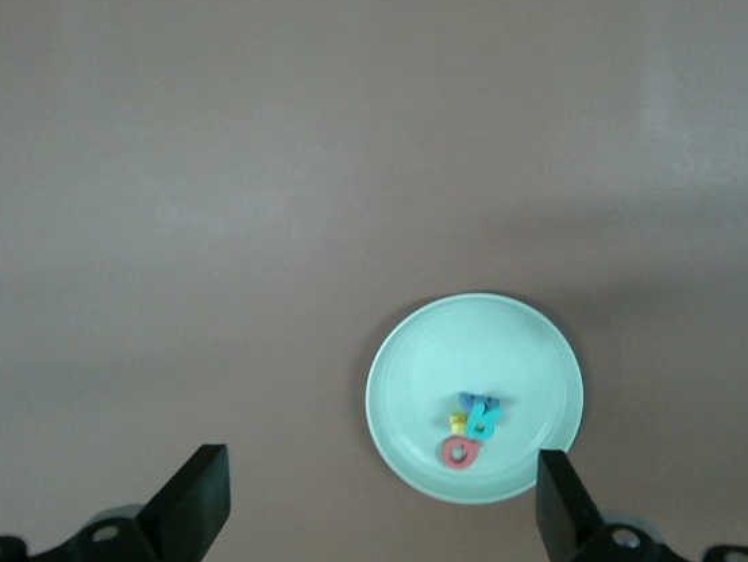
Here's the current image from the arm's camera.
Is the mint green plate at (442, 354) at a distance of less than 70 cm from the tips of the gripper fingers? (yes/no)
yes
